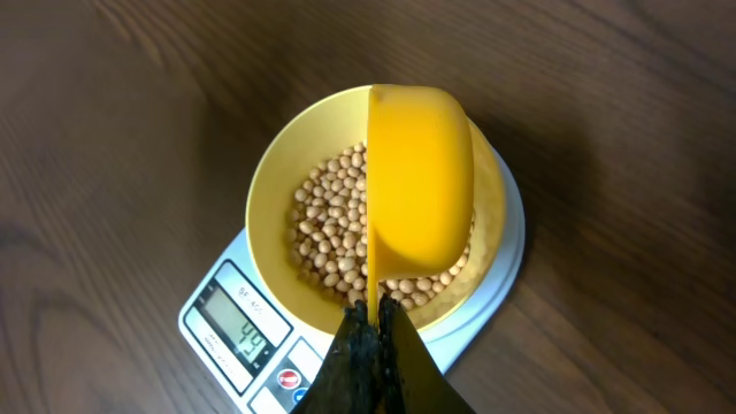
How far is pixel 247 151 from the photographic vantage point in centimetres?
29.7

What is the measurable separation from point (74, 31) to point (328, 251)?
1.359ft

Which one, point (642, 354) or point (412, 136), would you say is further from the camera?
point (642, 354)

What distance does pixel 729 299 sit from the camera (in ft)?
0.636

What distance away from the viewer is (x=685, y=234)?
207 mm

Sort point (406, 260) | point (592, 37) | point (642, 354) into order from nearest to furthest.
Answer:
point (406, 260) < point (642, 354) < point (592, 37)

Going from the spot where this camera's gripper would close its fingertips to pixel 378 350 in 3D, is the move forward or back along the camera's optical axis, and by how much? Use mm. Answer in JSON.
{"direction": "back", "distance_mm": 21}

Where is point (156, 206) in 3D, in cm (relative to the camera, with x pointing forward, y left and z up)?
(30.5, 17.0, -0.1)

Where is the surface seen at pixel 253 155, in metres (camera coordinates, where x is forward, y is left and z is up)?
(0.295, 0.088, 0.039)

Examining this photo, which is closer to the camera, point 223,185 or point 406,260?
point 406,260

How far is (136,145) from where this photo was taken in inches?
12.98

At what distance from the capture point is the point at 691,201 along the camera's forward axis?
211 mm

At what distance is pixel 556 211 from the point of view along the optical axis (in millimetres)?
227

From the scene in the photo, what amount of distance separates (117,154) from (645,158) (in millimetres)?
406

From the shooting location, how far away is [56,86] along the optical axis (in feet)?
1.245

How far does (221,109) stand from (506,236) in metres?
0.250

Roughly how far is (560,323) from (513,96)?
149 mm

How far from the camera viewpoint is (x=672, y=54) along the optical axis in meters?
0.236

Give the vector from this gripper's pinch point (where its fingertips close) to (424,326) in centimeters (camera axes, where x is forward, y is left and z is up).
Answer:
(5.4, -2.4, -1.3)

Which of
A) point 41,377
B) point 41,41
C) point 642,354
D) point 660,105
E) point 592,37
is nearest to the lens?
point 642,354

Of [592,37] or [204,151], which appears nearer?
[592,37]

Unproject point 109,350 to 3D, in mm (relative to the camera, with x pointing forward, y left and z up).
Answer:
(278, 192, -109)

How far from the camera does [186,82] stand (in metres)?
0.335

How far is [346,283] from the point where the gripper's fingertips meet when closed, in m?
0.097

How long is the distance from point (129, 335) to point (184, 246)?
0.250 feet

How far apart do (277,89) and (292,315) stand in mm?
208

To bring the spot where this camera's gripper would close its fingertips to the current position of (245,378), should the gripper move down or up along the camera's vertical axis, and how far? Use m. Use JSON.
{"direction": "down", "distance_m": 0.073}
